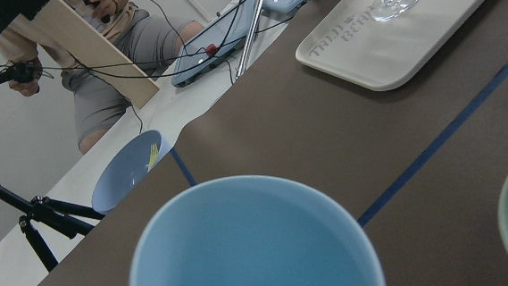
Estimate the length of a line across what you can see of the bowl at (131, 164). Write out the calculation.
Actual size ≈ 18.9 cm
Edges: (92, 203), (161, 135)
Size in the image = √((161 - 92)² + (203 - 135)²) = 97 px
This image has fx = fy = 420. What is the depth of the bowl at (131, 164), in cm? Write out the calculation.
Depth = focal length × actual size / size in the image = 420 × 18.9 / 97 = 81.8 cm
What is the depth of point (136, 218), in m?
0.647
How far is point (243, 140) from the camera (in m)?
0.582
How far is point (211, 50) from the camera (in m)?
1.067
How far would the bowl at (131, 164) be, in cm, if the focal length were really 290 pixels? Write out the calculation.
Depth = focal length × actual size / size in the image = 290 × 18.9 / 97 = 56.5 cm
